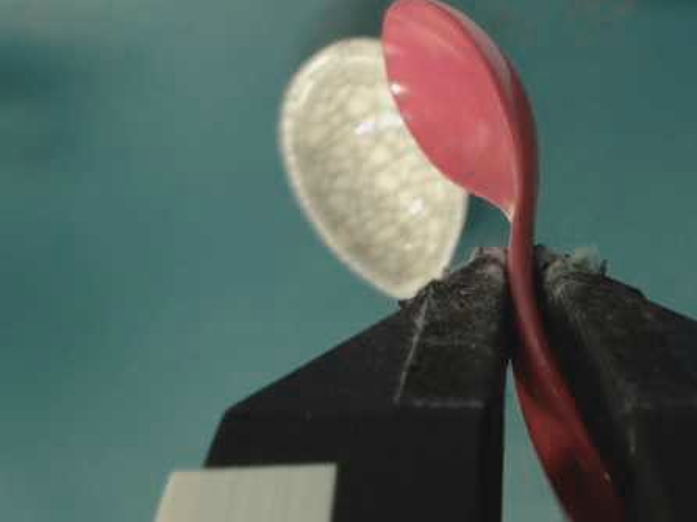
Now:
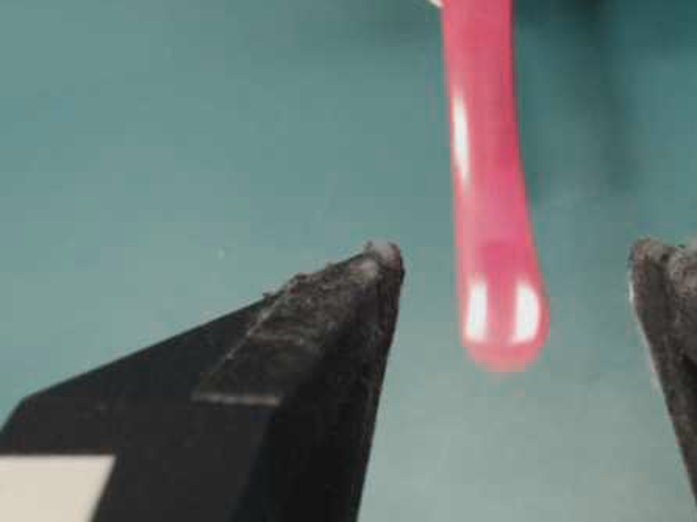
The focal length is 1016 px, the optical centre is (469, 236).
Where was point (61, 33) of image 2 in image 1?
[198, 321]
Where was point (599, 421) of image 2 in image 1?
out of view
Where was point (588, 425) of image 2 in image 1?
out of view
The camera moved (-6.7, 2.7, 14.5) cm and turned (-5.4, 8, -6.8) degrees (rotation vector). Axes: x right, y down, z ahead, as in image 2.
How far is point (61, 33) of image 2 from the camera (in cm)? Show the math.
Match in image 1: (198, 321)
Lens distortion: small
Without the rotation = (198, 321) rotated by (5.4, -8, 6.8) degrees = (37, 184)
Disparity in y = 184 − 33 = 151 px
Pixels from centre = 184 − 236 = -52 px
Depth = (focal length × move down − pixels from centre × move ahead) ÷ disparity = (1016 × 2.7 − (-52) × 14.5) ÷ 151 = (2743.2 − (-754)) ÷ 151 = 3497.2 ÷ 151 = 23.2 cm
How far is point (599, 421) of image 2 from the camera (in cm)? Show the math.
Match in image 1: out of view, so can't triangulate
Depth by eye ≈ 23.8 cm
